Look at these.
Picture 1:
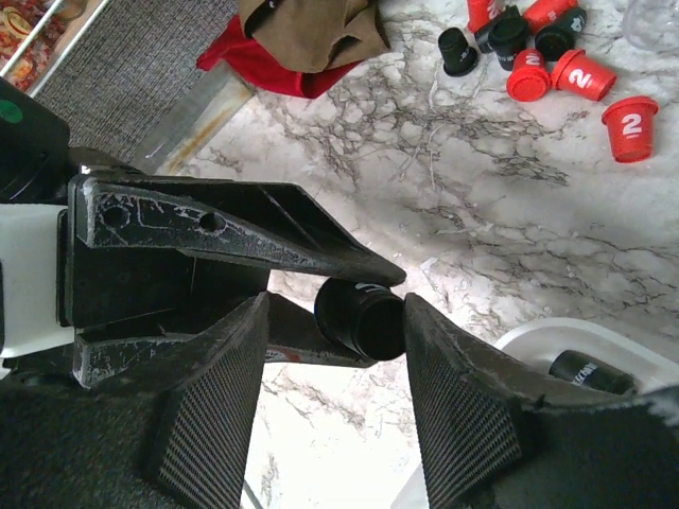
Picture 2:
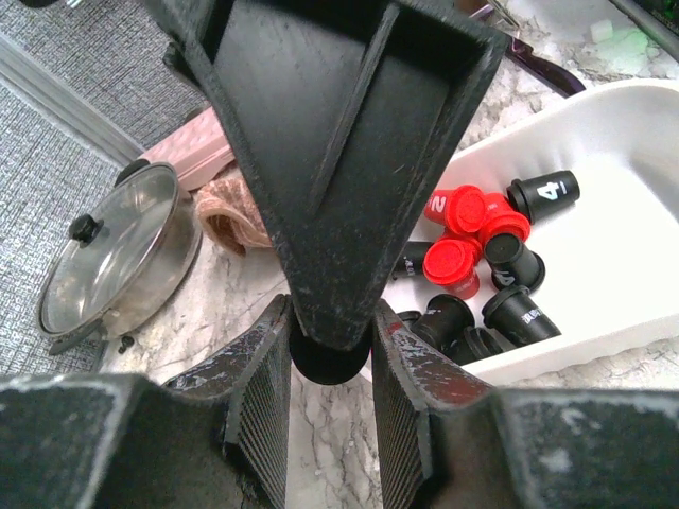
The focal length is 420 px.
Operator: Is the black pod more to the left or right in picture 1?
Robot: right
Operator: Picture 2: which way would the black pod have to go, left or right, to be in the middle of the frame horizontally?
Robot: left
